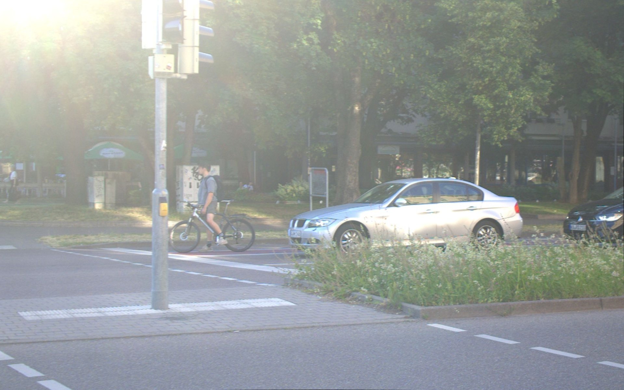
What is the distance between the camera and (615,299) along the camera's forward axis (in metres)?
11.4

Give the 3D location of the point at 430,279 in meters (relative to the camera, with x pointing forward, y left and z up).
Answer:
(11.04, -1.20, -0.87)

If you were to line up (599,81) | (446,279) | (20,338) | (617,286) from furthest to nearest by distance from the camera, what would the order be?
1. (599,81)
2. (617,286)
3. (446,279)
4. (20,338)

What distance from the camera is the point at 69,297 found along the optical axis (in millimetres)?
12548

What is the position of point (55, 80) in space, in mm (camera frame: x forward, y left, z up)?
(29513, 6747, 2925)

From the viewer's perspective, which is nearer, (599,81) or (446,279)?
(446,279)

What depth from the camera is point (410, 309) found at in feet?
35.3

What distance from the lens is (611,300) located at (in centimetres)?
1141

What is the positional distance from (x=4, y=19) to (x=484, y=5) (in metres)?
12.6

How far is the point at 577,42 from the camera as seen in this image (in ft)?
125

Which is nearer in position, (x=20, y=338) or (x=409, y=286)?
(x=20, y=338)

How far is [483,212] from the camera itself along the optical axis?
67.2ft

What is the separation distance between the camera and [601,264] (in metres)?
12.8

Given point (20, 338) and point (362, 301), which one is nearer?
point (20, 338)

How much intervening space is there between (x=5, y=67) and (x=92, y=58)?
9.79ft

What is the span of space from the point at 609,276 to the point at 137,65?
17907 mm

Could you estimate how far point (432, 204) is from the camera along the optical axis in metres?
20.3

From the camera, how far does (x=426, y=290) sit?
10823mm

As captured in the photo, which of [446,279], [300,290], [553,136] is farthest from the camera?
[553,136]

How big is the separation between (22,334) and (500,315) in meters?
4.46

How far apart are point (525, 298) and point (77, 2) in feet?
66.0

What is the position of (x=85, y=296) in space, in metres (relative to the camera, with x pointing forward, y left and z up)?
(12.58, 2.54, -1.19)

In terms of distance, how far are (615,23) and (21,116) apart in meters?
19.6
